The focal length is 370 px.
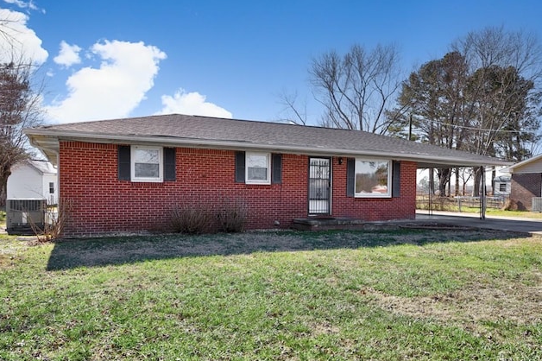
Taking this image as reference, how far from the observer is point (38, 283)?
15.3ft

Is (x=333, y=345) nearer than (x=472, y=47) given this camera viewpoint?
Yes

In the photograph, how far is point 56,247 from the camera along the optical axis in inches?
289

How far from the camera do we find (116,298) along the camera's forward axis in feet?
13.5

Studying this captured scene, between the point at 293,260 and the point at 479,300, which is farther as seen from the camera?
the point at 293,260

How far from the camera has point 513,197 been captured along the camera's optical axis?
22553mm

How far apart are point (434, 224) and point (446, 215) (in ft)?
18.7

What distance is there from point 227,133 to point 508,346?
28.7 feet

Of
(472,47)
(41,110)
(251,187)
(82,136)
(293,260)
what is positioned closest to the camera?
(293,260)

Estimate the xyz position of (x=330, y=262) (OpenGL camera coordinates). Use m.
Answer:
(1.01, -1.37, -6.21)

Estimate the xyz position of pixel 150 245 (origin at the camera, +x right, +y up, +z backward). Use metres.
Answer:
(-2.47, -1.34, -7.59)

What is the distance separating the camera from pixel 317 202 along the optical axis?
11.7m

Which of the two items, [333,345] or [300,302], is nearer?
[333,345]

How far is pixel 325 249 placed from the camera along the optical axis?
7.49 metres

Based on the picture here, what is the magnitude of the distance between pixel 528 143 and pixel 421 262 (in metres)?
33.6

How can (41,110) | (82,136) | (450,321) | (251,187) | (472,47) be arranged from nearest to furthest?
(450,321), (82,136), (251,187), (41,110), (472,47)

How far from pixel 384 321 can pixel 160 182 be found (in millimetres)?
7308

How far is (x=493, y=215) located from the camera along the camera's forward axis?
58.6ft

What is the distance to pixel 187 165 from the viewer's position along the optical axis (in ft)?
32.6

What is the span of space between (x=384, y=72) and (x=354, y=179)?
76.5 ft

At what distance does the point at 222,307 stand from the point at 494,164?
1290 centimetres

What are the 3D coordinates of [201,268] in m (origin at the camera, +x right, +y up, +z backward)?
(-1.05, -1.33, -5.60)

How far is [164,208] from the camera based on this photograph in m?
9.67
